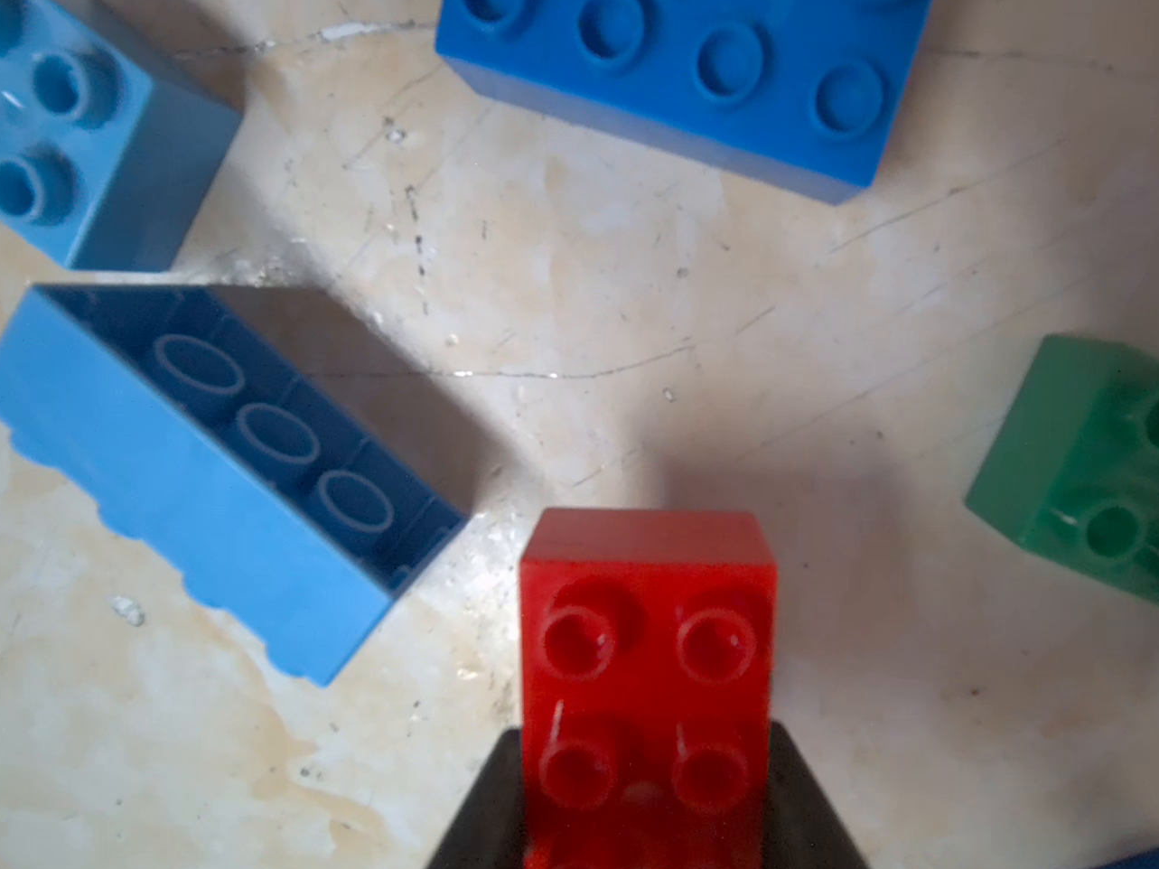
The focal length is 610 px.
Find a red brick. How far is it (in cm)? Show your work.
Location: (643, 591)
Opposite edges: (521, 745), (768, 745)
Size in pixels = 768 - 521 = 247 px
Physical size ≈ 3.2 cm
Distance = focal length * physical size / size in pixels = 610 * 3.2 / 247 = 7.9 cm
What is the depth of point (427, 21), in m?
0.103
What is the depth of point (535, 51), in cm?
8.5
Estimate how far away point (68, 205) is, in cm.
9.2
